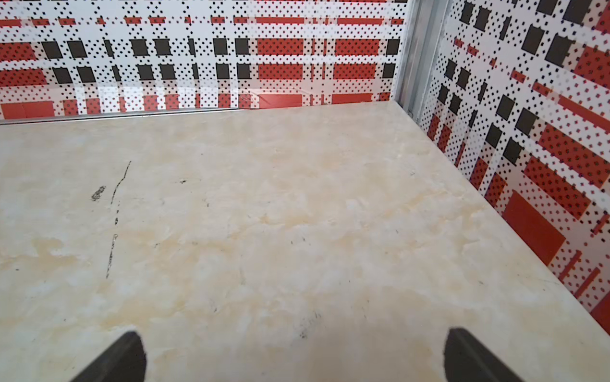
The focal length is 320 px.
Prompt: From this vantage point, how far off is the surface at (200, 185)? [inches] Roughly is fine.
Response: 13 inches

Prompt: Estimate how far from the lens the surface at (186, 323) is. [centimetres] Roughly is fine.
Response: 22 centimetres

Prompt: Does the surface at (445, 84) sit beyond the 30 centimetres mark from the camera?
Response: Yes

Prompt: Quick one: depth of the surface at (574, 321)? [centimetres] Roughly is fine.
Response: 23 centimetres

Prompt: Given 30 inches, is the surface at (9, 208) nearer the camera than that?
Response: Yes

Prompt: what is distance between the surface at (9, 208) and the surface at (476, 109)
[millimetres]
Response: 503 millimetres

